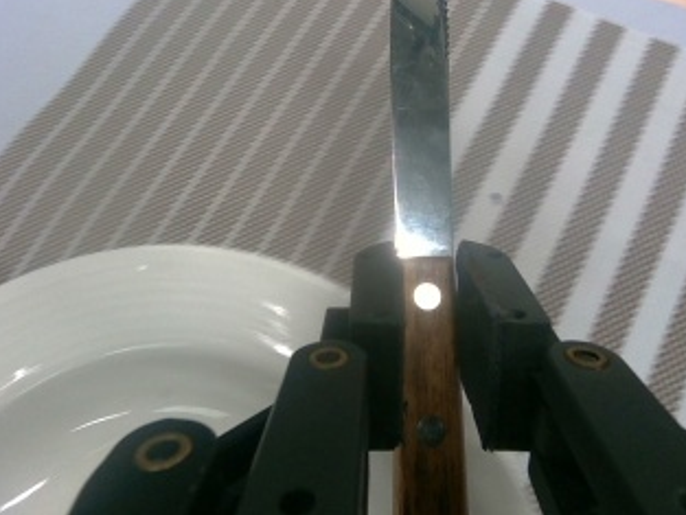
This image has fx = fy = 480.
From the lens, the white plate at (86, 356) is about 0.146 meters away.
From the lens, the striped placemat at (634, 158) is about 0.170 meters away.
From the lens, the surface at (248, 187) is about 0.187 meters away.
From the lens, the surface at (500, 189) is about 0.173 meters away.
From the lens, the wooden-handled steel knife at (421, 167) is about 0.094 meters away.
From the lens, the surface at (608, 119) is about 0.176 meters away.
